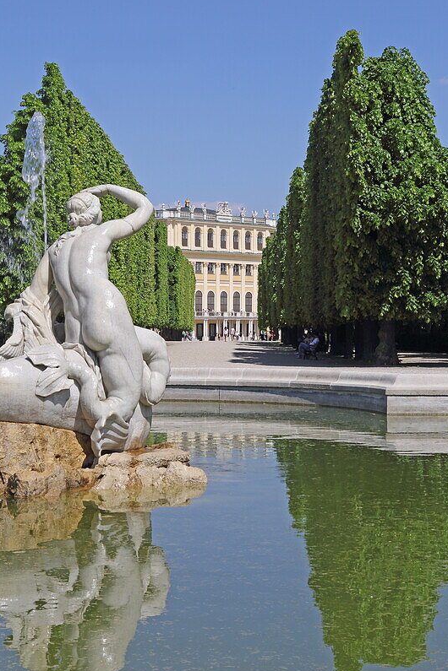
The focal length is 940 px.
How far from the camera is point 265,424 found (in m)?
12.4

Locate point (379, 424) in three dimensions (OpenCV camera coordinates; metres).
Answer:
(1.98, 1.14, 12.06)

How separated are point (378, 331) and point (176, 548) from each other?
24.2 metres

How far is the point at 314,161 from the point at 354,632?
3123cm

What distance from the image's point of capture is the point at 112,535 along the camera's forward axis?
19.0 feet

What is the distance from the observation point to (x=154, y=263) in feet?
188

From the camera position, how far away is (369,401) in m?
13.3

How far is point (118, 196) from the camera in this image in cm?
808

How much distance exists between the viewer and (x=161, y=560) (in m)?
5.25

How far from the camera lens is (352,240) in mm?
24751

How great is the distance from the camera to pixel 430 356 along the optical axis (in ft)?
124

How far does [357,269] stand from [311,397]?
10928 millimetres

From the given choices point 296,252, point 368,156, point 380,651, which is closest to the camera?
point 380,651

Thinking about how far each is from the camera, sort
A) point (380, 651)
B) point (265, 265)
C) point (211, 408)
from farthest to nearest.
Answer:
point (265, 265)
point (211, 408)
point (380, 651)

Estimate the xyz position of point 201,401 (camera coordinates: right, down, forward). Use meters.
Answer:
(-0.36, 1.05, 14.99)

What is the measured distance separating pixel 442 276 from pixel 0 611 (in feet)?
74.6

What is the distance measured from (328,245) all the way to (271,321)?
35.0 m

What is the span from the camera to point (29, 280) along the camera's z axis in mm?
27773

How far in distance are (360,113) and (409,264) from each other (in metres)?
4.36

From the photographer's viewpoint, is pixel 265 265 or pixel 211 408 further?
pixel 265 265

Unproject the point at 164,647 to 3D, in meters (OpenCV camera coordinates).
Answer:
(-0.24, 1.28, 3.85)

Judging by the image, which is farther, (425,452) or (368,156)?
(368,156)

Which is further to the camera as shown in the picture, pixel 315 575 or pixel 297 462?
pixel 297 462
